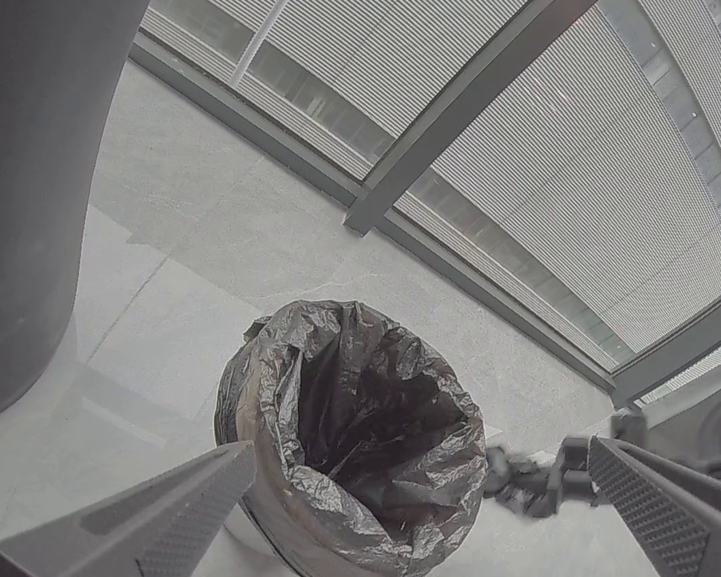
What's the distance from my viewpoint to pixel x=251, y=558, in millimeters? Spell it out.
three hundred sixty millimetres
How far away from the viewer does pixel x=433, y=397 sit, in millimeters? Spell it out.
three hundred sixty-one millimetres
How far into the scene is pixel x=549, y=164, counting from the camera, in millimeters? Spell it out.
eight hundred thirty-six millimetres
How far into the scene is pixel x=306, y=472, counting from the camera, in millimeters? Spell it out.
two hundred sixteen millimetres
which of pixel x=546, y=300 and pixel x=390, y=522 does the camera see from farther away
pixel x=546, y=300
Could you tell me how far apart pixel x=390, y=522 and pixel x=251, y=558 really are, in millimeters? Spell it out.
one hundred ninety-four millimetres
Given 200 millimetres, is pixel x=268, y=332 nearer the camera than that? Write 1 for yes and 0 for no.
0
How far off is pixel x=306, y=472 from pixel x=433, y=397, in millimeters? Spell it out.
one hundred eighty-three millimetres
